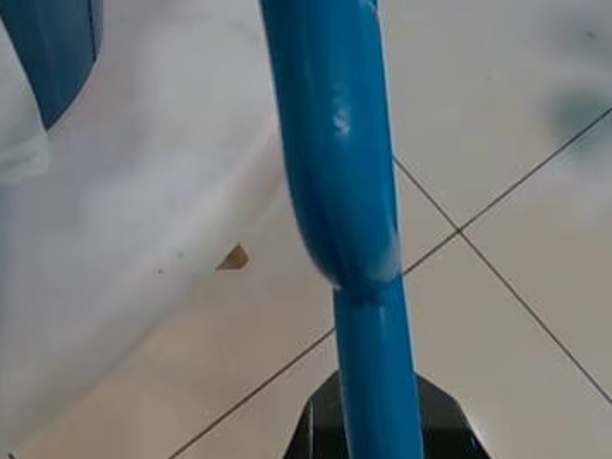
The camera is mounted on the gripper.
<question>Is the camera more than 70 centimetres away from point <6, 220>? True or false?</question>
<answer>false</answer>
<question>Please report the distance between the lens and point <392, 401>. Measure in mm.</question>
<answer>~59 millimetres</answer>
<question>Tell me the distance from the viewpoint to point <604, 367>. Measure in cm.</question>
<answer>~84.8 centimetres</answer>
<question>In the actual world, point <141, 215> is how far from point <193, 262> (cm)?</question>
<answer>~4.2 centimetres</answer>
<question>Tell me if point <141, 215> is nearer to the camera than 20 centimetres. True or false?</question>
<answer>false</answer>
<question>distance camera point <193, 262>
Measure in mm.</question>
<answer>~422 millimetres</answer>
